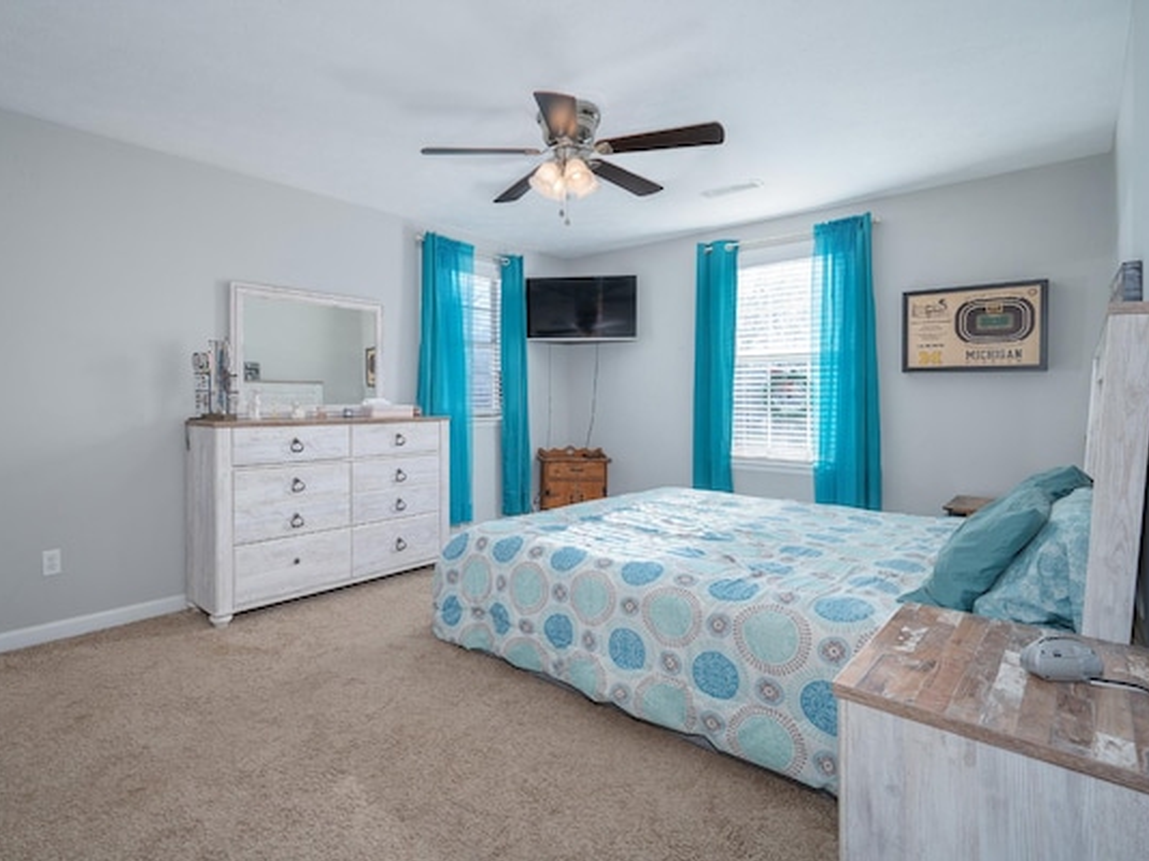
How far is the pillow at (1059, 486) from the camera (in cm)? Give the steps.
Edge pixels: (1020, 488), (1079, 468)
Physical size ≈ 21.9 cm
Size in the image = √((1079 - 1020)² + (488 - 468)²) = 62 px
Focal length ≈ 630 px
Distance from the camera = focal length × physical size / size in the image = 630 × 21.9 / 62 = 222.5 cm
